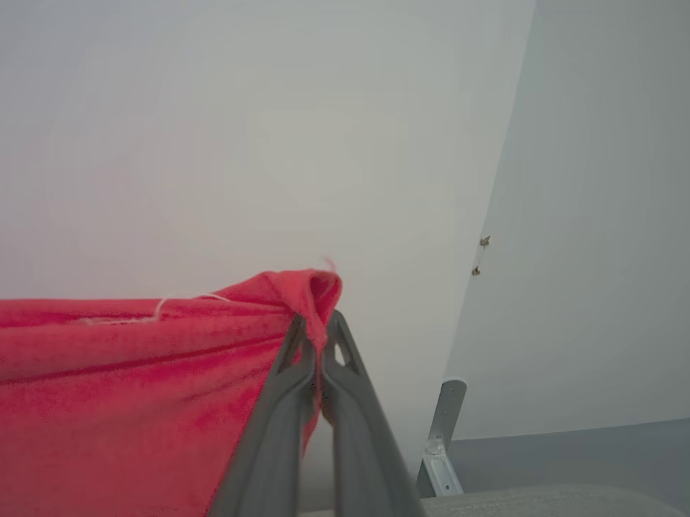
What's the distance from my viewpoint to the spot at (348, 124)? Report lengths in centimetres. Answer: 24.4 cm
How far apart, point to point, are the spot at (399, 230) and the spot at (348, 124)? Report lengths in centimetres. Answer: 9.4 cm
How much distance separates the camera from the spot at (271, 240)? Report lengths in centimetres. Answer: 27.8 cm
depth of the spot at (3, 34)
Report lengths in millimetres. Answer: 228 mm
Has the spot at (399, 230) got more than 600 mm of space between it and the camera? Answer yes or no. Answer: no
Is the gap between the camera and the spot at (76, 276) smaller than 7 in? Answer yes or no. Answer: no
